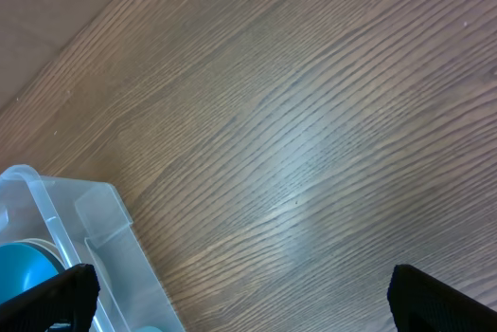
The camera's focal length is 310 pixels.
Q1. How far to the side of the end effector does the container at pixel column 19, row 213 lie?
Options: right: 0.27m | left: 0.27m
A1. left: 0.27m

Q2. What forward distance along the approach axis separates the fingertips from the container?
Options: 0.16m | 0.24m | 0.37m
A2. 0.24m

